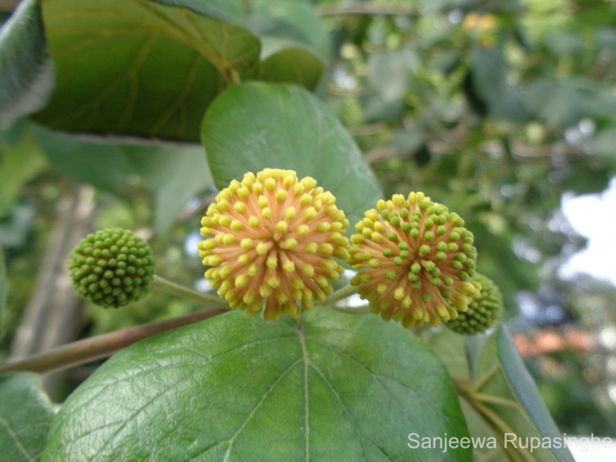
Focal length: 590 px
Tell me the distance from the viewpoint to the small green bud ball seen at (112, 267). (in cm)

roughly 10.4 cm

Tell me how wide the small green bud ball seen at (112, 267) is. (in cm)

roughly 1.4 cm

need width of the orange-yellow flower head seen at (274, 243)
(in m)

roughly 0.021 m

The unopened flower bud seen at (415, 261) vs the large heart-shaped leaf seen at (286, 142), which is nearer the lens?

the unopened flower bud

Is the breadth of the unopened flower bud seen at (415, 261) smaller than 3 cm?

yep

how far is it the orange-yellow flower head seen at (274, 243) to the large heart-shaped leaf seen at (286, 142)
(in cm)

roughly 3.4 cm

